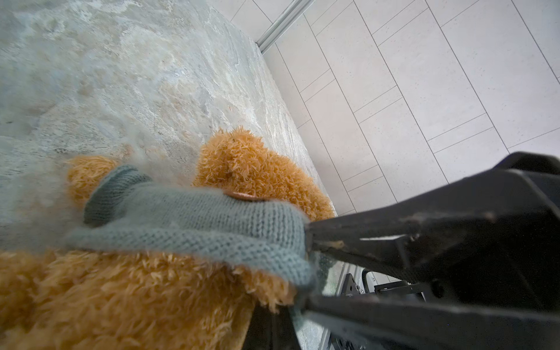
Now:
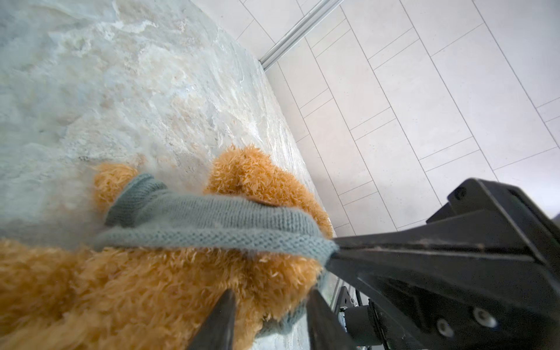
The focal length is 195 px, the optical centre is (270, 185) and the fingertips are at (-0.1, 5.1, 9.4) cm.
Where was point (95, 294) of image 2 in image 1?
[55, 302]
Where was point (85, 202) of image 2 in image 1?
[64, 198]
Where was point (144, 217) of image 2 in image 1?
[121, 213]
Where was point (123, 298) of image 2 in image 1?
[86, 305]
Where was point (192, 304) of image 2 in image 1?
[167, 307]
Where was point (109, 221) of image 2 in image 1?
[87, 218]
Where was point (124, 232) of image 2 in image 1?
[80, 233]
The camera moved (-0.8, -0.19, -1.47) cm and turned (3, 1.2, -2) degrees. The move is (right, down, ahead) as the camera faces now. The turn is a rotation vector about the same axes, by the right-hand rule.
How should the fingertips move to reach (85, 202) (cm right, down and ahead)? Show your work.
Same point in image 1: (64, 198)
Lens distortion: small
Without the rotation = (64, 198) rotated by (-3, -1.2, 2) degrees = (54, 201)
Disparity in x = 54 - 85 = -31 px
Pixels from centre = 54 - 270 = -216 px
Depth = (focal length * move right - pixels from centre * move ahead) / disparity = (195 * (-0.8) - (-216) * (-1.47)) / (-31) = (-156 - 317.52) / (-31) = -473.52 / (-31) = 15.3 cm
Right of the camera ~ -14.5 cm
Down from the camera ~ 1.1 cm
From the fingertips = (right, down, depth) - fingertips = (-14.5, 1.1, 15.3) - (-0.1, 5.1, 9.4) = (-14.4, -4.0, 5.9) cm
Would the fingertips close on that exact spot? no
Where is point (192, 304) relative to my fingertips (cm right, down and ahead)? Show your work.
Same point in image 1: (167, 307)
Lens distortion: small
Without the rotation = (167, 307) rotated by (-3, -1.2, 2) degrees = (153, 319)
Disparity in x = 153 - 192 = -39 px
Pixels from centre = 153 - 270 = -117 px
Depth = (focal length * move right - pixels from centre * move ahead) / disparity = (195 * (-0.8) - (-117) * (-1.47)) / (-39) = (-156 - 171.99) / (-39) = -327.99 / (-39) = 8.4 cm
Right of the camera ~ -3.4 cm
Down from the camera ~ 4.7 cm
From the fingertips = (right, down, depth) - fingertips = (-3.4, 4.7, 8.4) - (-0.1, 5.1, 9.4) = (-3.3, -0.4, -1.0) cm
Would the fingertips close on that exact spot? maybe
